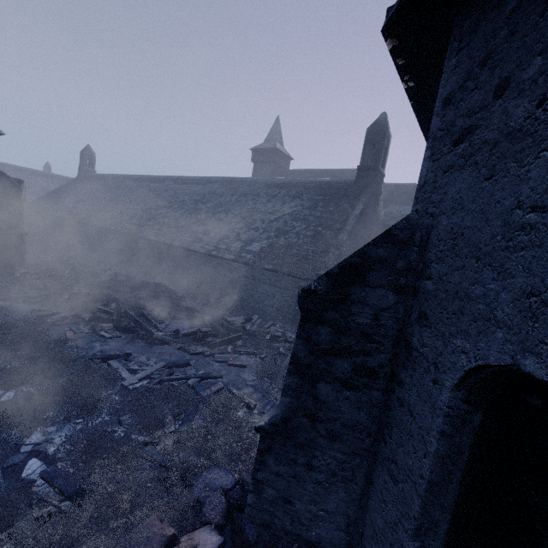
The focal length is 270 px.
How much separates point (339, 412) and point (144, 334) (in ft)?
30.6

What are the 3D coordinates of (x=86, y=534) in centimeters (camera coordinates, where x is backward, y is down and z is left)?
(-366, 349, 251)

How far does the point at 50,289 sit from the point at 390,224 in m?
25.0

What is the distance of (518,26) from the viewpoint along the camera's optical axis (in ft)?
7.04

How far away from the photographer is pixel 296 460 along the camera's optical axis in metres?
3.46

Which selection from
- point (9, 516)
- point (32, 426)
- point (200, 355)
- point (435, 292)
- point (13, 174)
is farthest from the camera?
point (13, 174)

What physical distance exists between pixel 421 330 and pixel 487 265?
36.2 inches

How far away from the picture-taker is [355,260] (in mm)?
3025

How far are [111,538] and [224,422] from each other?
2787 millimetres

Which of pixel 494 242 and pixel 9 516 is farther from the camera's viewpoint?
pixel 9 516

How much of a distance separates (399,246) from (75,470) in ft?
19.9

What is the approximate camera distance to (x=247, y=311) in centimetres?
1562

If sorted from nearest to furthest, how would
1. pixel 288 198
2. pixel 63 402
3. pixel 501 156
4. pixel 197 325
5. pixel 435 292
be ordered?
pixel 501 156 → pixel 435 292 → pixel 63 402 → pixel 197 325 → pixel 288 198

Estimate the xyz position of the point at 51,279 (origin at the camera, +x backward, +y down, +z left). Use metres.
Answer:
(-14.80, 0.30, 12.01)

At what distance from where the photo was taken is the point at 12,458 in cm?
475

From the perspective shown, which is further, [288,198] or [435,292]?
[288,198]

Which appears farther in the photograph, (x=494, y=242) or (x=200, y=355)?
(x=200, y=355)

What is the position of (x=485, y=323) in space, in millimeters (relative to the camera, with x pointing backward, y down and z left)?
(-2057, 370, -1584)

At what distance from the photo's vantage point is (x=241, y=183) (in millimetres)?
23406

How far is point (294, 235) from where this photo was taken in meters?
15.9

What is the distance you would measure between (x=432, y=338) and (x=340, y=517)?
2.59m

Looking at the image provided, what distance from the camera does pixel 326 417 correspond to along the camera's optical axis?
3.29 meters

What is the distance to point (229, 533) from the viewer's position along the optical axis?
367cm
